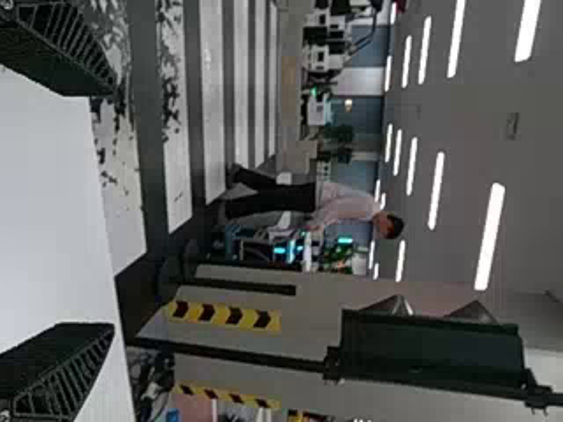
> pixel 227,127 further from lens than pixel 208,400
Return a boolean.
True
> pixel 542,336 further from lens than pixel 380,217
Return a boolean.
False
> pixel 317,44 further from lens than pixel 433,180
Return a boolean.
True
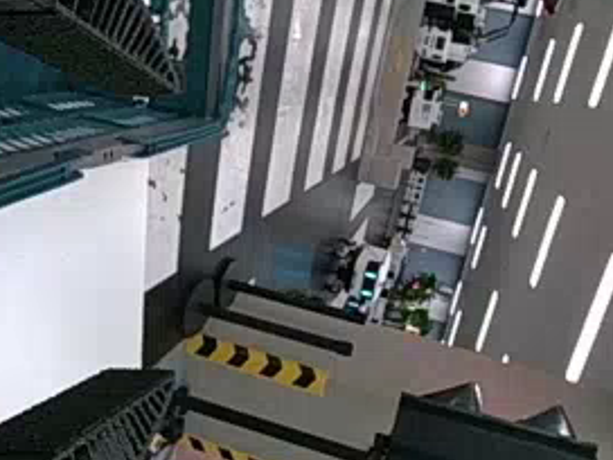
> pixel 458,328 further from lens than pixel 34,226
Return a boolean.
True
> pixel 465,23 further from lens than pixel 424,260
Return a boolean.
False
> pixel 179,445 further from lens than pixel 605,287
Return a boolean.
False
